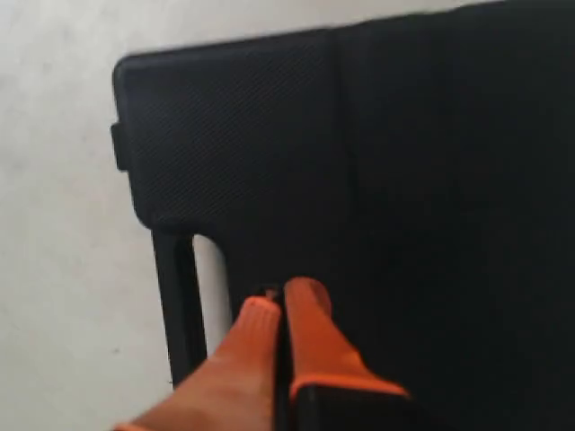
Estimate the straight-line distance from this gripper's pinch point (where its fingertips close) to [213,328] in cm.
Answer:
15.3

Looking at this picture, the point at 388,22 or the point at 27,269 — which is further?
the point at 27,269

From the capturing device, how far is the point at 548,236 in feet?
0.657

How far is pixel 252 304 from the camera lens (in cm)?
10.0

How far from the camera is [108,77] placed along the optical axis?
25.6 centimetres

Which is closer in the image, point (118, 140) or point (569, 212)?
point (569, 212)

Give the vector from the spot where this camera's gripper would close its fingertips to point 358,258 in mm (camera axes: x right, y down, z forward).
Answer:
(34, -4, 84)

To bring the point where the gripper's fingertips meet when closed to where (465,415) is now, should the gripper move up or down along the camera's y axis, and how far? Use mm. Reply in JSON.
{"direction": "down", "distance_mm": 73}

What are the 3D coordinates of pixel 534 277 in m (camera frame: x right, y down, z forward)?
(0.113, 0.036, 0.203)

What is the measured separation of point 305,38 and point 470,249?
0.120 m

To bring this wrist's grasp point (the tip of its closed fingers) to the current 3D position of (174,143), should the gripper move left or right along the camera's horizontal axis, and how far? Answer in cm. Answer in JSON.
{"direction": "left", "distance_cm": 5.1}

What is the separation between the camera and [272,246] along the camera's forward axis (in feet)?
0.676

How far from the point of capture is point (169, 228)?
0.215 metres

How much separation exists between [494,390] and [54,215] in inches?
10.20

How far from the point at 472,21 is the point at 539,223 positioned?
0.307 feet

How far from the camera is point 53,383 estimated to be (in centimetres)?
28.6

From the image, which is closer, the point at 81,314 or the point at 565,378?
the point at 565,378

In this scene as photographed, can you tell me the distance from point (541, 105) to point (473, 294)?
0.292 ft

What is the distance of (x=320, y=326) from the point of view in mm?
91

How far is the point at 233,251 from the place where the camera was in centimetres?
20.9

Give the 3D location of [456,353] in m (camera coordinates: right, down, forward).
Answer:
(0.080, 0.074, 0.210)

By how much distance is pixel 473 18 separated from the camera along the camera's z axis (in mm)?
192

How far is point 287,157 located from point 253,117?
24mm

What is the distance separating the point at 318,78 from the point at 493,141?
8.2cm

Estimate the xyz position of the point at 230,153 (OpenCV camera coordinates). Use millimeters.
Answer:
(-26, -20, 203)
